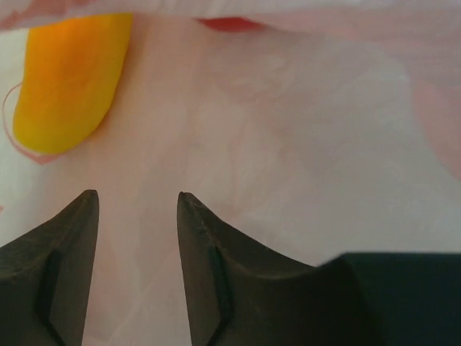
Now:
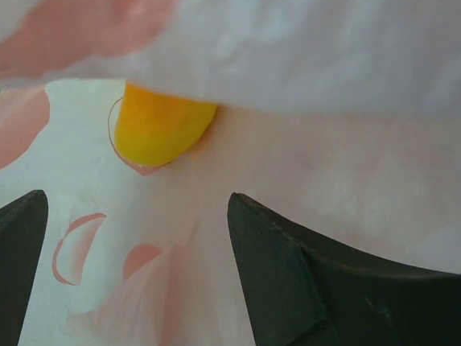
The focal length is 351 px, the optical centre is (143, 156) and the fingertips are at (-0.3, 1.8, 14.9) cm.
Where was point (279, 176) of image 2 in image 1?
[169, 160]
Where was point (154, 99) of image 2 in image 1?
[59, 83]
